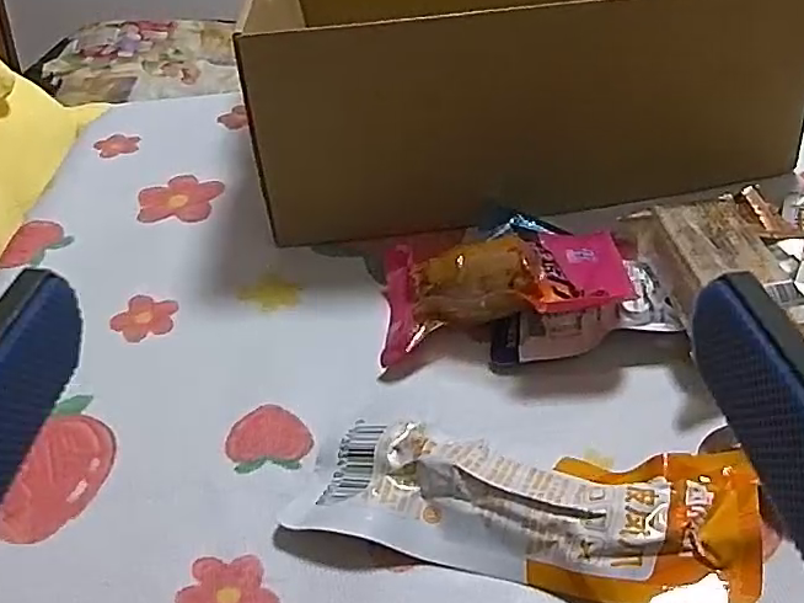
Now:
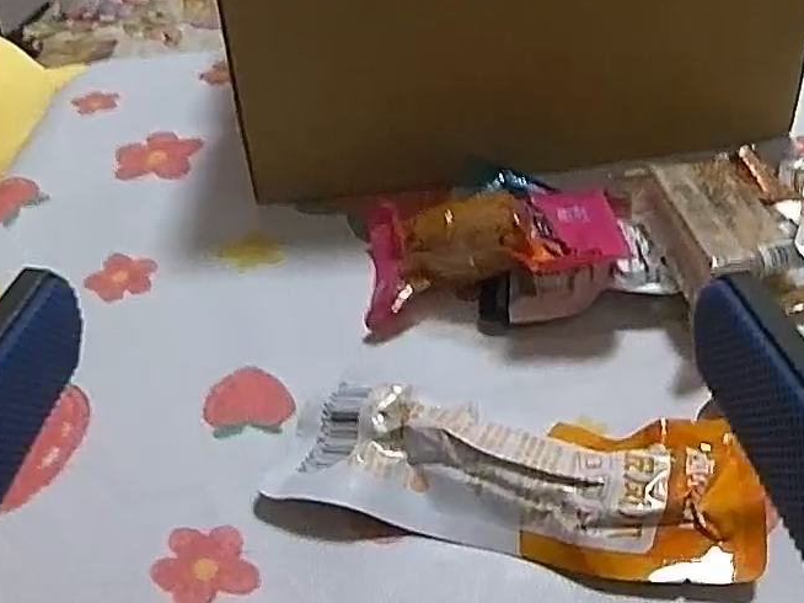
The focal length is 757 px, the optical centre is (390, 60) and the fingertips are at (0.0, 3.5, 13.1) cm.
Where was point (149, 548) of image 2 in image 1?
[174, 576]
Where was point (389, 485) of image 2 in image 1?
[403, 517]
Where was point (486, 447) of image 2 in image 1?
[495, 481]
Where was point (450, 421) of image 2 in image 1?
[461, 457]
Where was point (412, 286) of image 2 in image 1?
[426, 327]
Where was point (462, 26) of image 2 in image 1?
[473, 75]
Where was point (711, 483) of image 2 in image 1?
[710, 513]
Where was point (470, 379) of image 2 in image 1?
[481, 416]
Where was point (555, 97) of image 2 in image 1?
[563, 142]
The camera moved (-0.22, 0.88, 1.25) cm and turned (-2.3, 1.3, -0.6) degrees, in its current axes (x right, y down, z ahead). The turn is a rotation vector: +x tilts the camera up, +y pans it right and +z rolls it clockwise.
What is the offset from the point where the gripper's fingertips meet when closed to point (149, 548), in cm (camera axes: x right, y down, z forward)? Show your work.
Match in image 1: (174, 576)
Lens distortion: too large to triangulate
Depth ≈ 20.3 cm
Right of the camera ≈ -8.0 cm
Down from the camera ≈ 16.1 cm
Offset = (right, down, depth) − fingertips = (-8.0, 16.1, 20.3) − (0.0, 3.5, 13.1) = (-8.0, 12.6, 7.2) cm
If I closed now, would that point be between the fingertips? no
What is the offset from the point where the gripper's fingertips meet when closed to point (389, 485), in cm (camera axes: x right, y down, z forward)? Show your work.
Match in image 1: (403, 517)
Lens distortion: too large to triangulate
Depth ≈ 21.9 cm
Right of the camera ≈ 0.0 cm
Down from the camera ≈ 13.8 cm
Offset = (right, down, depth) − fingertips = (0.0, 13.8, 21.9) − (0.0, 3.5, 13.1) = (0.0, 10.3, 8.8) cm
If I closed now, would that point be between the fingertips? no
